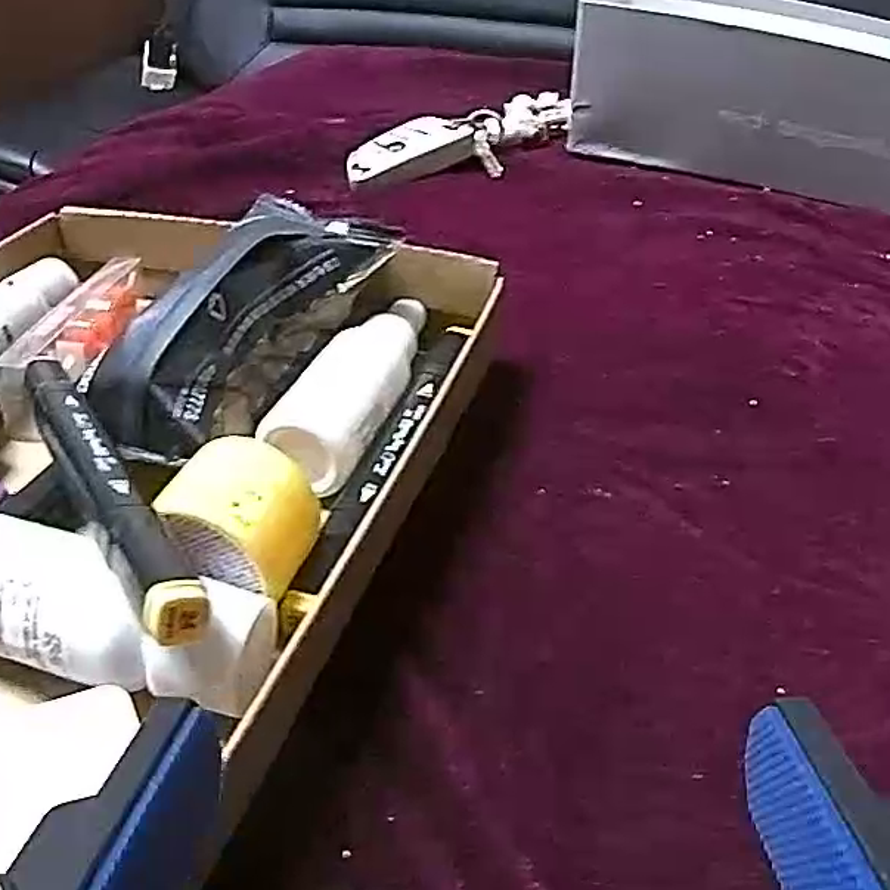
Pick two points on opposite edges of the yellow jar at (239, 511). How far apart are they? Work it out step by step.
Physical size ≈ 3.8 cm
Edge pixels: (176, 475), (309, 551)
Size in the image = √((309 - 176)² + (551 - 475)²) = 153 px
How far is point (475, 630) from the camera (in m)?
0.235
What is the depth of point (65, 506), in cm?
24.4
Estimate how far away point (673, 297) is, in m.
0.389
